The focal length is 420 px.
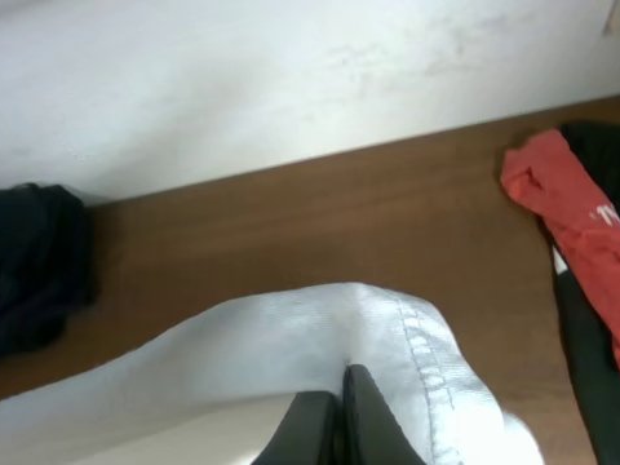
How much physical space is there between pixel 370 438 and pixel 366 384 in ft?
0.064

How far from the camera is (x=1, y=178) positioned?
0.772 m

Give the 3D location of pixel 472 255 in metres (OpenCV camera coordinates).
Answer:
(0.233, 0.032, 0.586)

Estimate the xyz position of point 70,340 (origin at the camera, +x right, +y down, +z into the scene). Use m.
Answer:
(-0.401, 0.181, 0.729)

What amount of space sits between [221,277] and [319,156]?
268mm

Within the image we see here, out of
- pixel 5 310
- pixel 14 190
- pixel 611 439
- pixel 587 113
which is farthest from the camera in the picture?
pixel 14 190

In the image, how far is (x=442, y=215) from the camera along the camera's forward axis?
62.8cm

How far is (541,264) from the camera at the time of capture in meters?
0.551

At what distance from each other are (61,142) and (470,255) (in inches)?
26.09

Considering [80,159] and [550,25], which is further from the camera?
[80,159]

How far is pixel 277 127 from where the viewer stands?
68.1 cm

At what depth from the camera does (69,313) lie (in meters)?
0.741

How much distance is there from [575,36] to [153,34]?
557 millimetres

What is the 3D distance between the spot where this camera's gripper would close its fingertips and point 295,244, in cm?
58.7

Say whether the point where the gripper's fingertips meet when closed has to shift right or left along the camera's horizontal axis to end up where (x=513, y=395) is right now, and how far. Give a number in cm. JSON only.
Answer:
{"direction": "right", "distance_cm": 24.2}

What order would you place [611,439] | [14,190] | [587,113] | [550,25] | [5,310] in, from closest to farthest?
1. [611,439]
2. [550,25]
3. [587,113]
4. [5,310]
5. [14,190]

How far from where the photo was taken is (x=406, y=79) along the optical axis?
0.602 meters

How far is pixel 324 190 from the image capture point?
2.335 feet

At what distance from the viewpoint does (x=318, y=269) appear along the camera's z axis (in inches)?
25.59

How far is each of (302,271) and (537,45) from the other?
0.467 m

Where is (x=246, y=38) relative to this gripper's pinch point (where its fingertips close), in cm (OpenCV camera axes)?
(-8.7, -28.3, 44.4)

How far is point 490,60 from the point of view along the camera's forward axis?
574 mm

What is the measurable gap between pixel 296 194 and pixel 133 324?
34.3 cm

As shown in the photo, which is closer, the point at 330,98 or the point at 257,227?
the point at 330,98

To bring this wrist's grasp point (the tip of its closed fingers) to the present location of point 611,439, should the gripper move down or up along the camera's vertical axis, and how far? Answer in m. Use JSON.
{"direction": "down", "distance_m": 0.196}

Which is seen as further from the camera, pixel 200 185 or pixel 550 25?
pixel 200 185

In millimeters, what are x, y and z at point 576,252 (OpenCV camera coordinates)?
(346, 26, 519)
